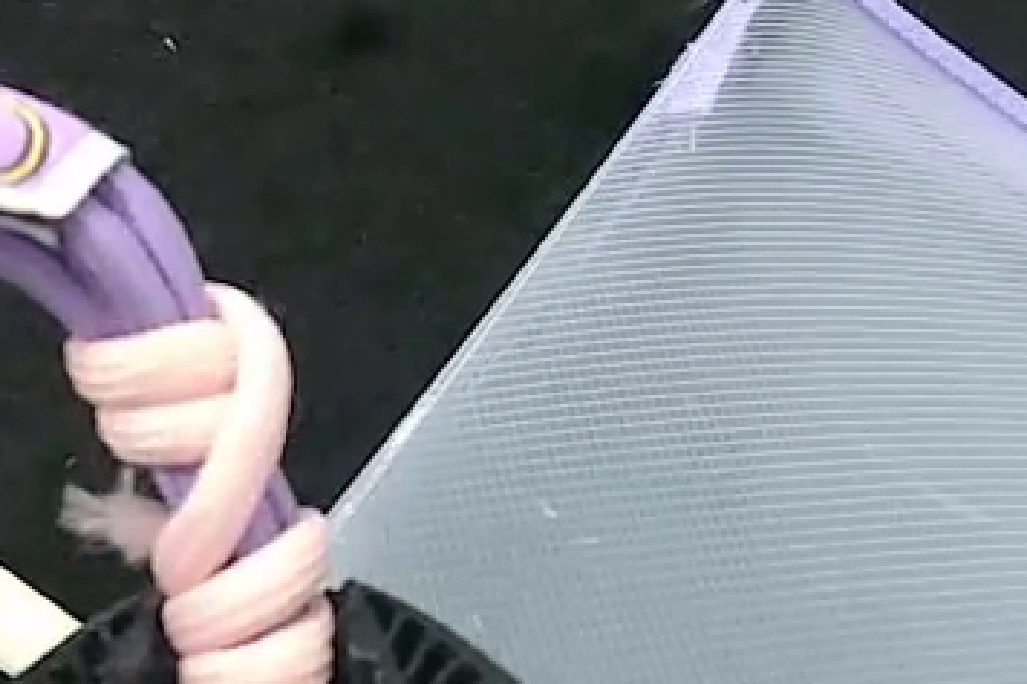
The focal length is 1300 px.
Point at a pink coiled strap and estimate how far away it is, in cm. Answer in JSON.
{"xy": [191, 391], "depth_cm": 11.1}
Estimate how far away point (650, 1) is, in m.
0.280
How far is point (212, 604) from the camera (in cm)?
11.5
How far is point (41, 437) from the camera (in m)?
0.224
